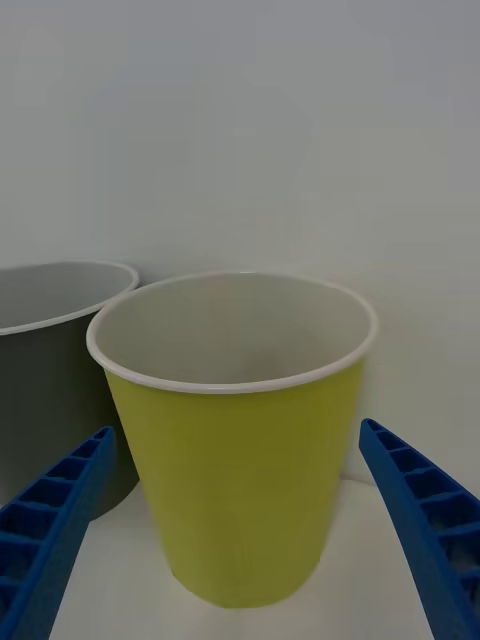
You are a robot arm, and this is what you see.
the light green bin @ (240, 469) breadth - 17.2 cm.
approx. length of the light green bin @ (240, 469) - 27.6 cm.
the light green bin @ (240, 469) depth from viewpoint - 23.6 cm.
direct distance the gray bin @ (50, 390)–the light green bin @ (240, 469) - 17.4 cm.
